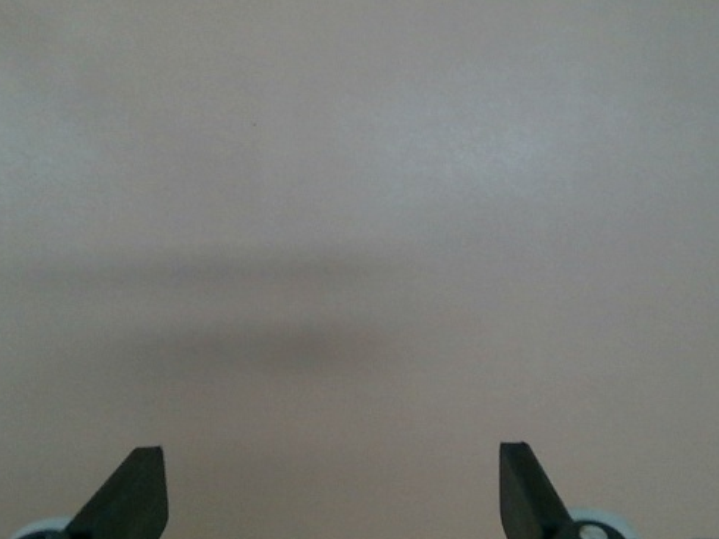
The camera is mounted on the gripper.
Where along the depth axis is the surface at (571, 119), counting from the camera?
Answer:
~58.8 cm.
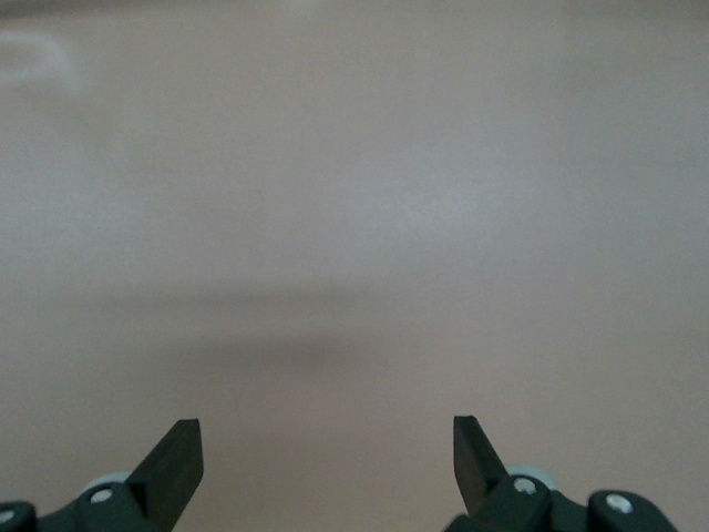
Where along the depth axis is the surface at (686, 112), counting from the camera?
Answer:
~60.7 cm.
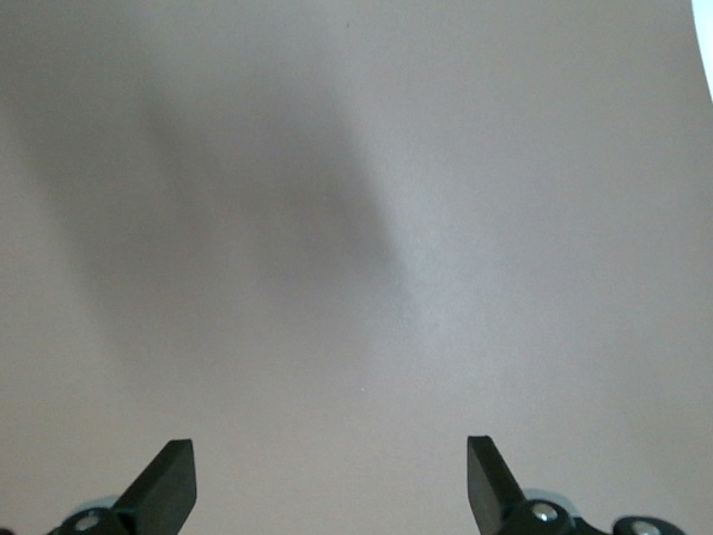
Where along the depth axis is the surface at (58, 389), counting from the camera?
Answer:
~45.6 cm.
